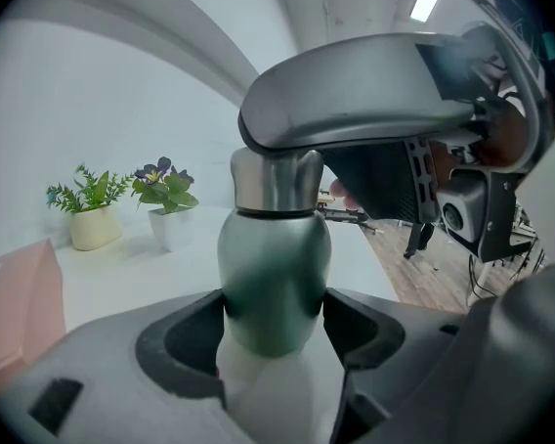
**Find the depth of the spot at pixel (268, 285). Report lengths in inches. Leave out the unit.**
2.4

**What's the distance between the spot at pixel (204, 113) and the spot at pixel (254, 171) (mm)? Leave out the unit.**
751

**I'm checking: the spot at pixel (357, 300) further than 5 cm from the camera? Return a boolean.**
True

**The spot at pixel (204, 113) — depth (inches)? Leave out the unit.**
21.3

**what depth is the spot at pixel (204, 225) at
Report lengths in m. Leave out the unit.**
0.363

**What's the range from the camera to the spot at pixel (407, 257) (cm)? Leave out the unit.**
161.8

